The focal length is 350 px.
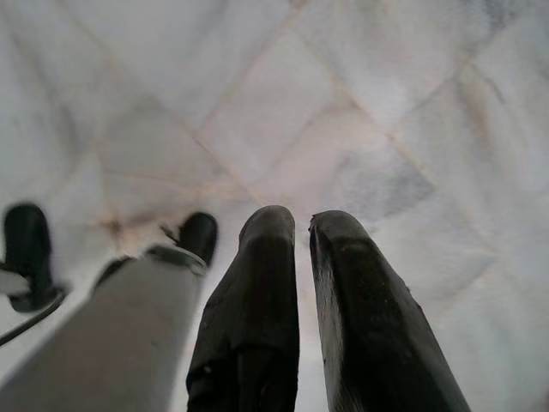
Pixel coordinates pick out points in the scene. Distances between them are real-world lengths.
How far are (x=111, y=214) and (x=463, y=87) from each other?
0.681m

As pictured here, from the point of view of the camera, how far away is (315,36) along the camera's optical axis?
60.3cm

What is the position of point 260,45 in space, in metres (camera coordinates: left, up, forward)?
(0.024, 0.268, 0.596)

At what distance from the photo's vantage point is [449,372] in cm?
6.0

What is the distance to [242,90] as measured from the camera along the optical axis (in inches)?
23.65

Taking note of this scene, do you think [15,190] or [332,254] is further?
[15,190]

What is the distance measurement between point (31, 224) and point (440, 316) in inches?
29.56

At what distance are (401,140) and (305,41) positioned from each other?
0.247 meters

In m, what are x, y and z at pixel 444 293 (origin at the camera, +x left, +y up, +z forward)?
(-0.335, -0.183, 0.673)

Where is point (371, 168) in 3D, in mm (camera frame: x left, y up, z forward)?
(-177, 59, 632)

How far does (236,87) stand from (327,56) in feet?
0.558

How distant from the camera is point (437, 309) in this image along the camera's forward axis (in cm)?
67.6

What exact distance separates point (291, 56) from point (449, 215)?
0.416 meters

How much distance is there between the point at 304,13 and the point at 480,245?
54.7 centimetres

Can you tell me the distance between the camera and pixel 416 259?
656 millimetres

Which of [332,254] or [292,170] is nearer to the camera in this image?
[332,254]

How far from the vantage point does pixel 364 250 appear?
0.237ft

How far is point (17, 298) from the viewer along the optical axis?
53.0 centimetres

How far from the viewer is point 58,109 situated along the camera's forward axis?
576 mm

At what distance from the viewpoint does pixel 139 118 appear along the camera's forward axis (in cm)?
59.1
